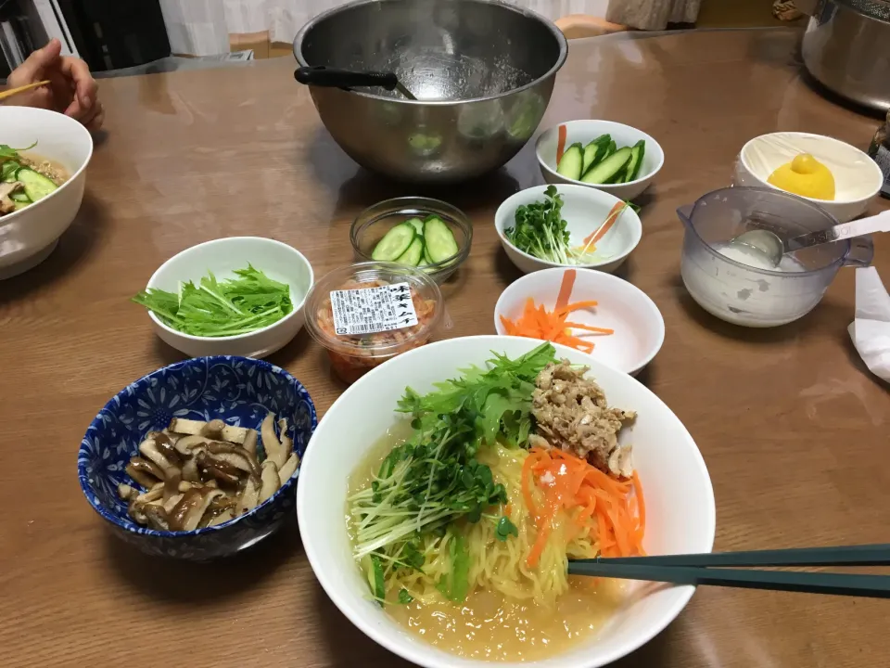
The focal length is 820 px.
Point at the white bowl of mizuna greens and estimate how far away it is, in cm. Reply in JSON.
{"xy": [230, 296], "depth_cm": 57.9}
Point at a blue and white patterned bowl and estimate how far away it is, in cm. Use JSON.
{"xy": [192, 402], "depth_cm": 51.2}
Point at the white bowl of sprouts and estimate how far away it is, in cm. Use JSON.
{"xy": [566, 229], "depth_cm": 66.8}
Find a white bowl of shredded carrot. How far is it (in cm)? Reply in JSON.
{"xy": [583, 314], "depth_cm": 60.2}
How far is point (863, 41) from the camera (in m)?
0.78
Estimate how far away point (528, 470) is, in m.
0.45
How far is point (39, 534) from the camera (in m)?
0.47
